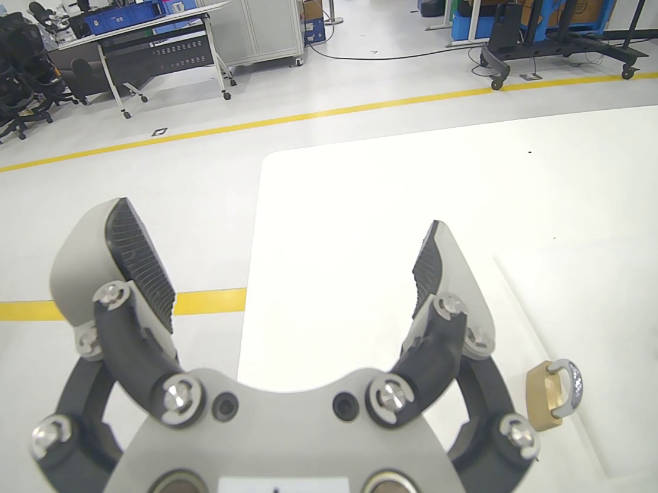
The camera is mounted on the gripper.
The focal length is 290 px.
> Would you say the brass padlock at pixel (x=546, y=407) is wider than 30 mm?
yes
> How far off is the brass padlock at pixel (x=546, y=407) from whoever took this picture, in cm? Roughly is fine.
It's roughly 19 cm from the lens.
